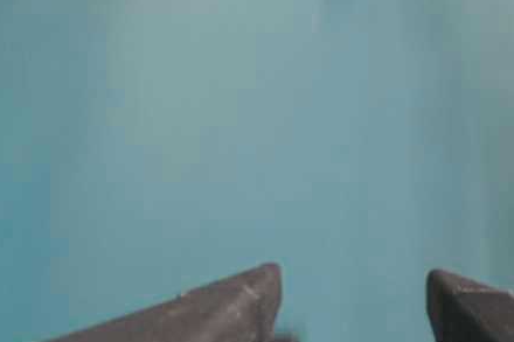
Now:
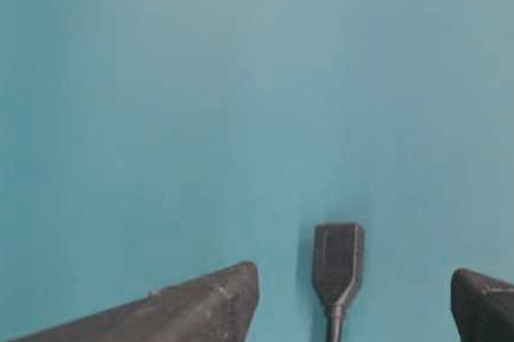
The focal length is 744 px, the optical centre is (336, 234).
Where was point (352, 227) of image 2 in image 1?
[291, 341]
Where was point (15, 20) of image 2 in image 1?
[24, 169]
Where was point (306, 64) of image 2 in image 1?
[259, 212]
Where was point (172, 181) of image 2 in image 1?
[146, 301]
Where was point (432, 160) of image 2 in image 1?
[358, 290]
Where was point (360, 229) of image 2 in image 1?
out of view
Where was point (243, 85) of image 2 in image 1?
[208, 227]
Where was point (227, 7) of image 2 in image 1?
[198, 166]
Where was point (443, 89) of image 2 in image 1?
[367, 234]
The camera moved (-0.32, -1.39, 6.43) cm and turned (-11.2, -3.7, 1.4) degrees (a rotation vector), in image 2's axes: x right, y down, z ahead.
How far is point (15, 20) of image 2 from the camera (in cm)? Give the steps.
Same point in image 1: (24, 169)
Lens distortion: small
Without the rotation = (24, 169) rotated by (11.2, 3.7, -1.4) degrees = (66, 29)
Parallax in x = 66 − 15 = 51 px
Pixels from centre = 66 − 336 = -270 px
Depth = (focal length × move right − pixels from centre × move ahead) / parallax = (744 × (-0.32) − (-270) × 6.43) / 51 = (-238.08 − (-1736.1)) / 51 = 1498.02 / 51 = 29.4 cm
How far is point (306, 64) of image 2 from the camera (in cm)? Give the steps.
Same point in image 1: (259, 212)
Lens distortion: small
Without the rotation = (259, 212) rotated by (11.2, 3.7, -1.4) degrees = (304, 65)
Parallax in x = 304 − 306 = -2 px, too small to triangulate
Depth by eye ≈ 27.6 cm
